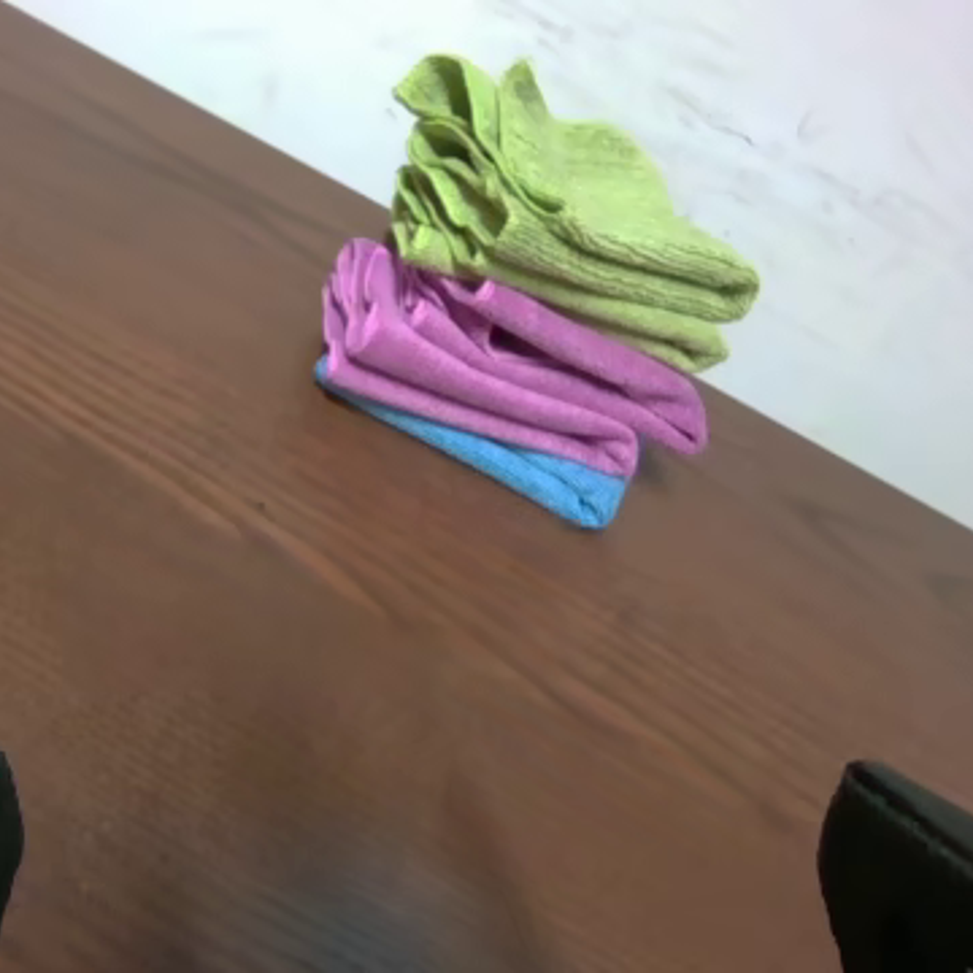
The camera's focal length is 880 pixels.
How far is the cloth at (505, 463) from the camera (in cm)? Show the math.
Actual size ≈ 13.6 cm
Edges: (346, 401), (615, 507)
Size in pixels = sqrt((615 - 346)^2 + (507 - 401)^2) = 289 px
Distance = focal length * actual size / size in pixels = 880 * 13.6 / 289 = 41.4 cm
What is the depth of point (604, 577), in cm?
39.7
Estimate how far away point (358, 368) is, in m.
0.39
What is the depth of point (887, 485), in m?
0.61
